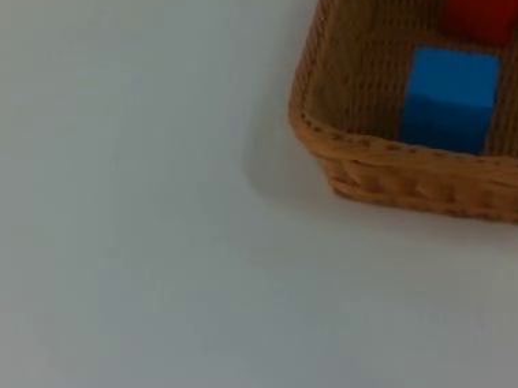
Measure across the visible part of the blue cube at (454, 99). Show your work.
Actual span ≈ 4.9 cm
Opposite edges: (406, 92), (494, 106)
Span in the image = sqrt((494 - 406)^2 + (106 - 92)^2) = 89 px
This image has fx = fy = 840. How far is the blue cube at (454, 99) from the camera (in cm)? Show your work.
Distance from the camera = focal length * actual span / span in the image = 840 * 4.9 / 89 = 46.2 cm
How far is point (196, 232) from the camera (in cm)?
51.0
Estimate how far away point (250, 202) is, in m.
0.525
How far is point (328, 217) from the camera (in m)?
0.514
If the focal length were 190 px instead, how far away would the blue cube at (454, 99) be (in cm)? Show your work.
Distance from the camera = focal length * actual span / span in the image = 190 * 4.9 / 89 = 10.5 cm
